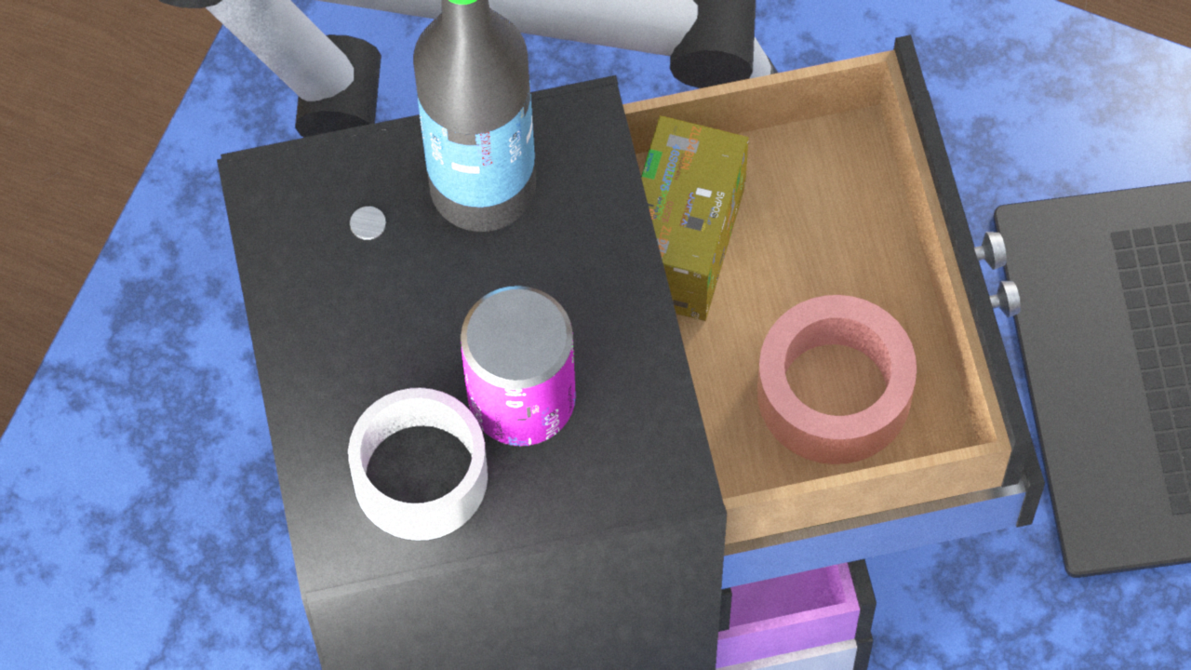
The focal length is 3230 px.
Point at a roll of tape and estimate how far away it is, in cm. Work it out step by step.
Location: (409, 415)
Endpoints: (404, 390), (433, 537)
Size in pixels = √((433 − 404)² + (537 − 390)²) = 150 px
Actual size ≈ 10.1 cm
Distance from the camera = focal length × actual size / size in pixels = 3230 × 10.1 / 150 = 217.5 cm
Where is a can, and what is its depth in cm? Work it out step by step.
Location: (519, 365)
Endpoints: (464, 370), (573, 361)
Size in pixels = √((573 − 464)² + (370 − 361)²) = 109 px
Actual size ≈ 7.2 cm
Distance from the camera = focal length × actual size / size in pixels = 3230 × 7.2 / 109 = 213.4 cm
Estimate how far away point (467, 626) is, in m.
2.29
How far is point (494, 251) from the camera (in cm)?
228.2
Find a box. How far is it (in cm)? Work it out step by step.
Location: (693, 206)
Endpoints: (668, 281), (706, 126)
Size in pixels = √((706 − 668)² + (281 − 126)²) = 160 px
Actual size ≈ 11.9 cm
Distance from the camera = focal length × actual size / size in pixels = 3230 × 11.9 / 160 = 240.2 cm
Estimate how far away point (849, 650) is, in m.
2.59
